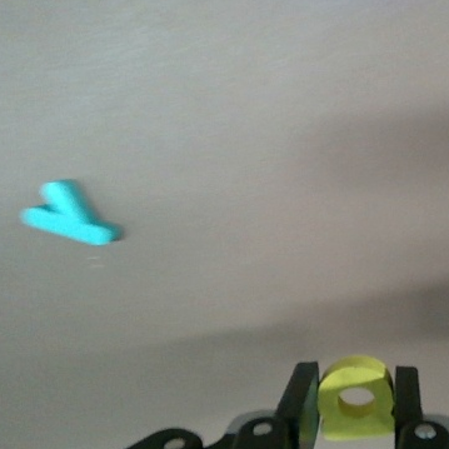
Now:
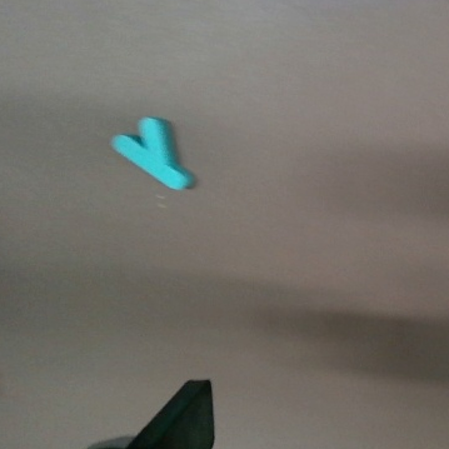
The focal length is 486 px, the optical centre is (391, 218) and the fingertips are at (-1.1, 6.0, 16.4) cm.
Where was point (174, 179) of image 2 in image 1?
[100, 235]
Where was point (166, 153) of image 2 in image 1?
[82, 211]
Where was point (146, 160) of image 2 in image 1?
[64, 225]
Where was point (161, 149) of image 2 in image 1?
[75, 209]
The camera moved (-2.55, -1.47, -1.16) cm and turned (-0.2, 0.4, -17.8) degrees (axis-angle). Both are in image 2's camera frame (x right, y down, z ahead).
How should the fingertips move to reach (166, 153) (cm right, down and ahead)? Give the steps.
Same point in image 1: (82, 211)
Lens distortion: small
With the camera's turn undone = (82, 211) rotated by (0.2, -0.4, 17.8) degrees = (94, 114)
Parallax in x = 94 − 166 = -72 px
Pixels from centre = 94 − 391 = -297 px
Depth = (focal length × move right − pixels from centre × move ahead) / parallax = (486 × (-2.55) − (-297) × (-1.16)) / (-72) = (-1239.3 − 344.52) / (-72) = -1583.82 / (-72) = 22.0 cm
Right of the camera = (x − centre x) × depth / focal length = (166 − 391) × 22.0 / 486 = -10.2 cm
Down from the camera = (y − centre y) × depth / focal length = (153 − 218) × 22.0 / 486 = -2.9 cm
Offset = (right, down, depth) − fingertips = (-10.2, -2.9, 22.0) − (-1.1, 6.0, 16.4) = (-9.1, -8.9, 5.6) cm
Between the fingers? no
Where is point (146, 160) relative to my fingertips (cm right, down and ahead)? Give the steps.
Same point in image 1: (64, 225)
Lens distortion: small
With the camera's turn undone = (64, 225) rotated by (0.2, -0.4, 17.8) degrees = (73, 122)
Parallax in x = 73 − 146 = -73 px
Pixels from centre = 73 − 391 = -318 px
Depth = (focal length × move right − pixels from centre × move ahead) / parallax = (486 × (-2.55) − (-318) × (-1.16)) / (-73) = (-1239.3 − 368.88) / (-73) = -1608.18 / (-73) = 22.0 cm
Right of the camera = (x − centre x) × depth / focal length = (146 − 391) × 22.0 / 486 = -11.1 cm
Down from the camera = (y − centre y) × depth / focal length = (160 − 218) × 22.0 / 486 = -2.6 cm
Offset = (right, down, depth) − fingertips = (-11.1, -2.6, 22.0) − (-1.1, 6.0, 16.4) = (-10.0, -8.6, 5.6) cm
Between the fingers? no
